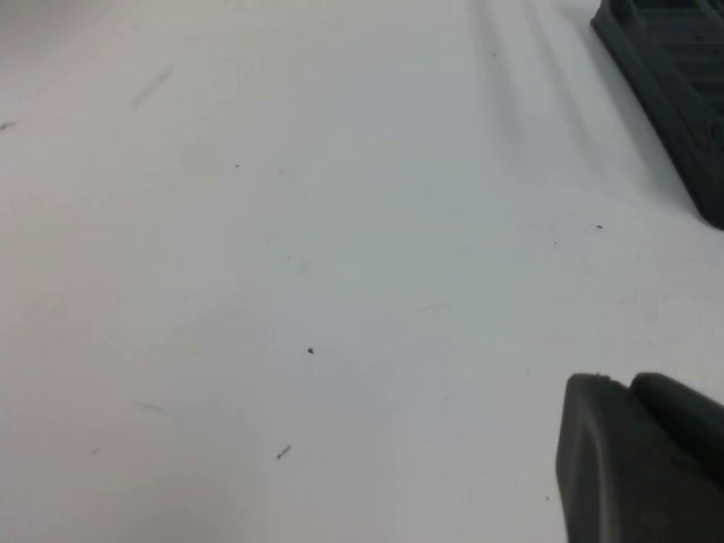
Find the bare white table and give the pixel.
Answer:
(284,284)

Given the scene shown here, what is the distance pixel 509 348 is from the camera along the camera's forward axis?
9.84 inches

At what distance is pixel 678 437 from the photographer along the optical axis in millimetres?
92

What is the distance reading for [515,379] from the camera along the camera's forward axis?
9.44 inches

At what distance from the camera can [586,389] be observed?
10.8 cm

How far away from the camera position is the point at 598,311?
0.264 m

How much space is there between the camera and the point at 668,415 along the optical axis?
3.85 inches

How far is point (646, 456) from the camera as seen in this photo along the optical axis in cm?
8.4

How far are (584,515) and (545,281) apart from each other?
178mm

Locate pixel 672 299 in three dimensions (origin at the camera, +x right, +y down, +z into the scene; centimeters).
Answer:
(11.9, 0.8, 26.9)

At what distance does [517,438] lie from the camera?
8.77 inches

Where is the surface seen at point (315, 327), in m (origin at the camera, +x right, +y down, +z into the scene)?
(-0.019, 0.019, 0.258)
